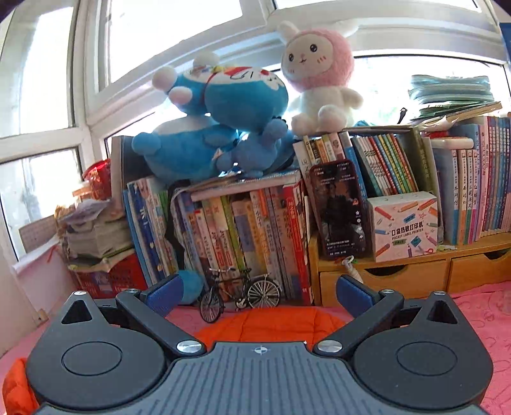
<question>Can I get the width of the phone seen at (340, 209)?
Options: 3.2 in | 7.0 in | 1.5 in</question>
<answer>3.2 in</answer>
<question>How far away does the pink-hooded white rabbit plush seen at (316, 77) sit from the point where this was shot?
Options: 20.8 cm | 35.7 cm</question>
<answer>35.7 cm</answer>
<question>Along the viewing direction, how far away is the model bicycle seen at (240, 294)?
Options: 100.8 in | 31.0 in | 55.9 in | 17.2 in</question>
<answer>17.2 in</answer>
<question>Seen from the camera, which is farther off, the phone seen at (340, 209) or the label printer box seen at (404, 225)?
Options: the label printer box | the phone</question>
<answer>the phone</answer>
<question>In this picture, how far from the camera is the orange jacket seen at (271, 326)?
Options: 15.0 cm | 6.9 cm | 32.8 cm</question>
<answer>32.8 cm</answer>
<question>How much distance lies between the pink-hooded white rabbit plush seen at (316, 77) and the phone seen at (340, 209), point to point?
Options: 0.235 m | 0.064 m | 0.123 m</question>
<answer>0.235 m</answer>
